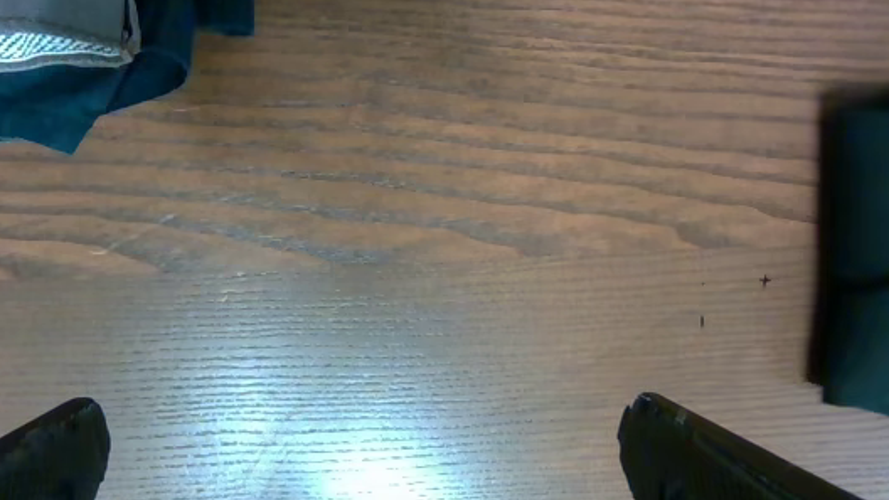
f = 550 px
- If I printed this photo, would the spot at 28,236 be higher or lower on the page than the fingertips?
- Higher
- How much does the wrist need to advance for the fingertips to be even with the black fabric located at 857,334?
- Around 14 centimetres
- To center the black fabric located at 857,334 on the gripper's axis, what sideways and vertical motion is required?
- 24 centimetres right / 9 centimetres down
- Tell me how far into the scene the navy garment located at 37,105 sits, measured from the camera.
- Around 17 centimetres
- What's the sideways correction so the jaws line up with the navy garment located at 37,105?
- 10 centimetres left
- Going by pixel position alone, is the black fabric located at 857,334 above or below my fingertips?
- Above
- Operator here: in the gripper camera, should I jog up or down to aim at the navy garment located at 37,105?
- Up
